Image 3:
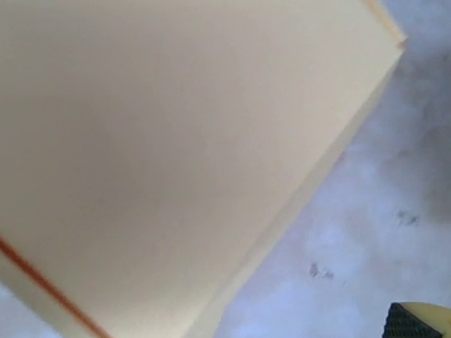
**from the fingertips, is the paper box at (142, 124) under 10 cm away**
Yes.

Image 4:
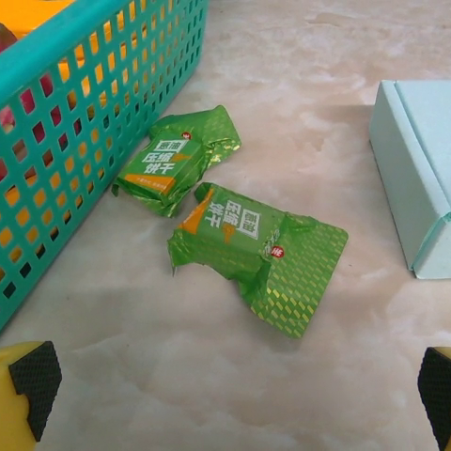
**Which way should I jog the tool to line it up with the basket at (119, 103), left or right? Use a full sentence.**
Horizontally, the basket at (119, 103) is offset from the gripper to the left.

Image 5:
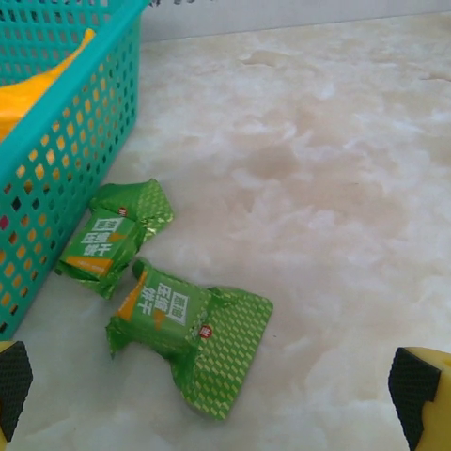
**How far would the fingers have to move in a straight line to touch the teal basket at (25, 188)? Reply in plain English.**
Distance from the fingertips to the teal basket at (25, 188): 13.1 cm.

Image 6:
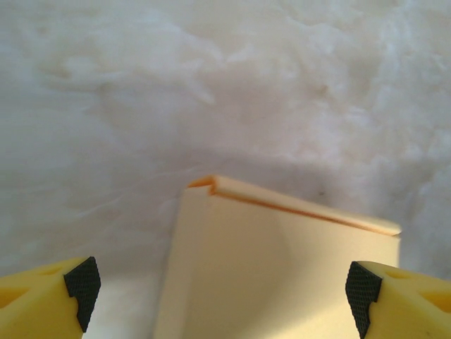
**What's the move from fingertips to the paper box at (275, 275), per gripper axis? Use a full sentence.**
The displacement from the fingertips to the paper box at (275, 275) in the end-effector frame is 2.0 cm to the right, 1.0 cm down and 0.8 cm forward.

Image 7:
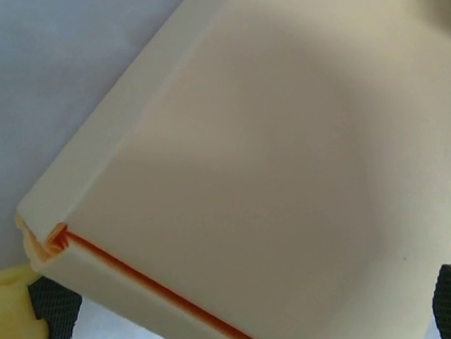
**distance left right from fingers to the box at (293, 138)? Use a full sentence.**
The left-right offset of the box at (293, 138) with respect to the end effector is 0.8 cm to the right.

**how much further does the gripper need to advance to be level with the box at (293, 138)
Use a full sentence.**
The gripper's remaining advance to be level with the box at (293, 138) is 2.0 cm.

